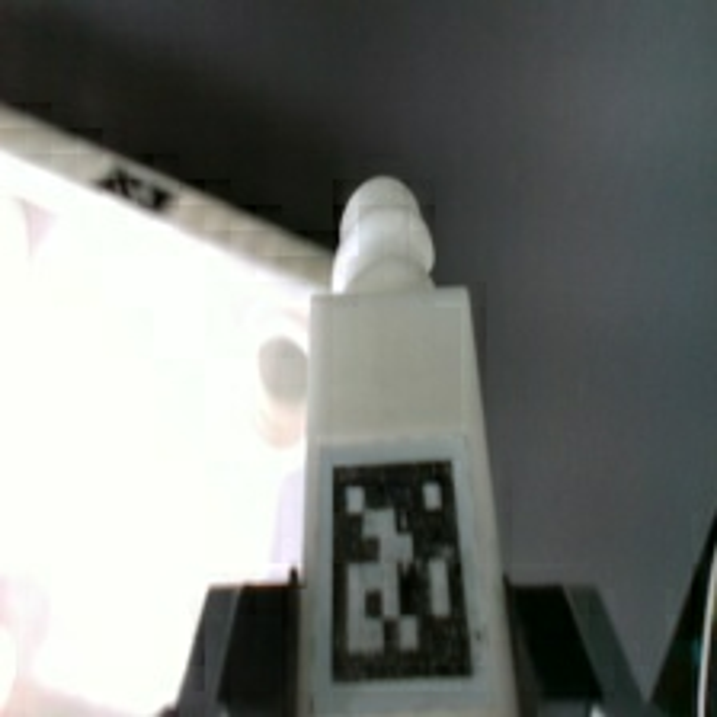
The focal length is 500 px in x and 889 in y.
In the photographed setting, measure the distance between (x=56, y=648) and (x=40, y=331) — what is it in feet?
0.275

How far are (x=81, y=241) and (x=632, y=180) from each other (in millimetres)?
209

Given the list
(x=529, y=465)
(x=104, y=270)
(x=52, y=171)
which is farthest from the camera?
(x=529, y=465)

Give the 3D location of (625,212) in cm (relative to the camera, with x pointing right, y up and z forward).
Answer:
(10.3, 3.1, 19.9)

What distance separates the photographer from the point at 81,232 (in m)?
0.188

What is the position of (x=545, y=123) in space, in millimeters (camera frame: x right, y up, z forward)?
(68, 49, 191)

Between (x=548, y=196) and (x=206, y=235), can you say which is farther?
(x=548, y=196)

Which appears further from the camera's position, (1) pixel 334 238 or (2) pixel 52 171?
(1) pixel 334 238

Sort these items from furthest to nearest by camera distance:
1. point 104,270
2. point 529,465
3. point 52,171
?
point 529,465 > point 104,270 > point 52,171

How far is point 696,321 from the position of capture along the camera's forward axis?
209mm

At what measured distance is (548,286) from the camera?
0.203 m

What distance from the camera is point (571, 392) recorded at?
0.699ft

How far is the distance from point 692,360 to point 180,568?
223 mm

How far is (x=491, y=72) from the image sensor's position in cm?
18.6

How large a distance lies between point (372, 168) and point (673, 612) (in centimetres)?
18.6

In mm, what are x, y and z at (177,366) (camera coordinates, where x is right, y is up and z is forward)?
(-73, -3, 199)

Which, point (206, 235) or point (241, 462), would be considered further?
point (241, 462)

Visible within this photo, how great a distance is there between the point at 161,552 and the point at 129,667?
3.8 cm

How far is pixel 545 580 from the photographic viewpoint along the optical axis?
23.2 centimetres

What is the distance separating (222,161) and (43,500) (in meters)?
0.111

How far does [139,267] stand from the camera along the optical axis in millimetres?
191

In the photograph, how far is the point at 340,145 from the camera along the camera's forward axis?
18.8cm

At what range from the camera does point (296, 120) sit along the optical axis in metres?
0.186
